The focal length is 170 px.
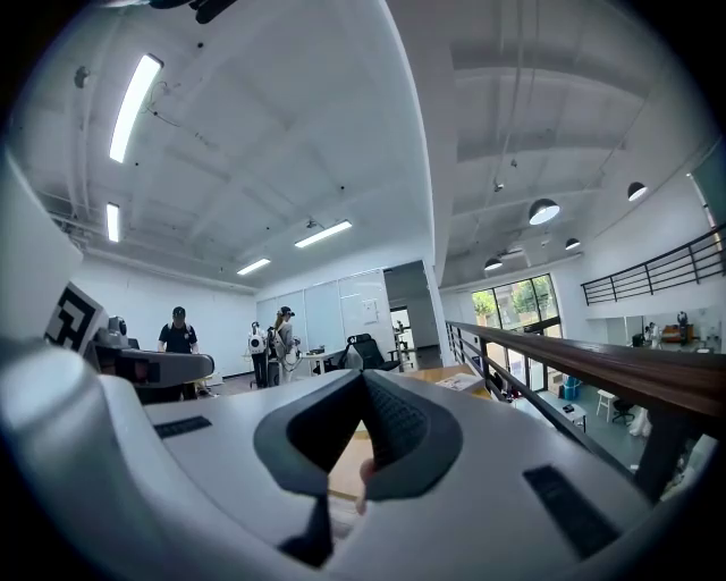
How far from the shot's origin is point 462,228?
403.8 cm

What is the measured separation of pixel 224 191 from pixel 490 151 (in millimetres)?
4737

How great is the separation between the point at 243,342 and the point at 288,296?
2164 mm

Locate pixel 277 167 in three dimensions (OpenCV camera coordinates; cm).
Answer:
(-138.8, -191.7, 225.1)

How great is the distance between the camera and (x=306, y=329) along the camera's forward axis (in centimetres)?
405.7

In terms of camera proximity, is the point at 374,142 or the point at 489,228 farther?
the point at 489,228

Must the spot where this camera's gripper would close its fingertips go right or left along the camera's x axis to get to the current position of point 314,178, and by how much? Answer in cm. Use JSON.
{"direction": "left", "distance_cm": 83.4}

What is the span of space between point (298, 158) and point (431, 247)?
9.407 feet

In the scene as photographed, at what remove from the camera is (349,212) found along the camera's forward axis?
3.509m

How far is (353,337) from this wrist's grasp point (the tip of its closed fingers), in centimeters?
327.5

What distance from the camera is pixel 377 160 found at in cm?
240.1

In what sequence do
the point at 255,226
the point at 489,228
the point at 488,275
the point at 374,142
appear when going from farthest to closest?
the point at 488,275 > the point at 489,228 > the point at 255,226 > the point at 374,142

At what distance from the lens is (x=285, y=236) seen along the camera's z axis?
3993 mm

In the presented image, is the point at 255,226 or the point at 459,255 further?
the point at 459,255

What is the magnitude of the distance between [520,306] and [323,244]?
22.218 feet

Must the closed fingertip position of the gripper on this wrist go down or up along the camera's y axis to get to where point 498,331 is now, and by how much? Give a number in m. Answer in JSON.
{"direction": "down", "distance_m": 0.187}

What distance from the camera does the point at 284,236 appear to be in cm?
399.1

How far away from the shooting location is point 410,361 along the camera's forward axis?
14.902 ft

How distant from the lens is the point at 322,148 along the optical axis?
6.884 feet

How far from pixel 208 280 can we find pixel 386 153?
205.37 inches

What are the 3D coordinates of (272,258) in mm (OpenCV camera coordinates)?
(-2784, -861, 4843)

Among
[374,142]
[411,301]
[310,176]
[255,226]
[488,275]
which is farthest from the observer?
[411,301]

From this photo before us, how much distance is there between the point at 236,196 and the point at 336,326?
3.388 meters

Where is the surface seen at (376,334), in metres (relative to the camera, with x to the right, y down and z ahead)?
(0.258, 0.986, 3.413)

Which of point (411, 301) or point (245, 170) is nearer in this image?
point (245, 170)

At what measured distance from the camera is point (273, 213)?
10.585 ft

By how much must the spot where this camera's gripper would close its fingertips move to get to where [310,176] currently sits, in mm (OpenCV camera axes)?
(-901, -1926, 2442)
